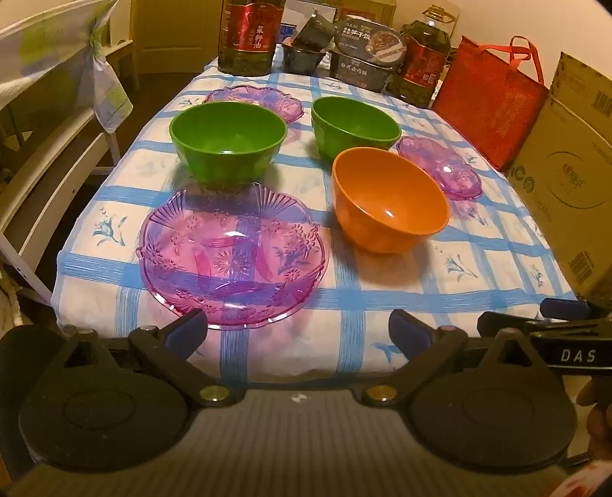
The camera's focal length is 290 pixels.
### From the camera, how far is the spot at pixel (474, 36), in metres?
1.278m, roughly.

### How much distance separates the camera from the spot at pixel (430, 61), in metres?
Roughly 0.659m from the viewpoint.

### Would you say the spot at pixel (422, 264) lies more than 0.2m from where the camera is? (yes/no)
Yes.

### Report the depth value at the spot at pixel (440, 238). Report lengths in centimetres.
I'd estimate 38.1cm.

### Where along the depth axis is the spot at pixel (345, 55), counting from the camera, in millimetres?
Roughly 696mm.

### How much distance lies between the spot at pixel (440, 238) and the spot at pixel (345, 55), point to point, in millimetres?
Roughly 628mm.

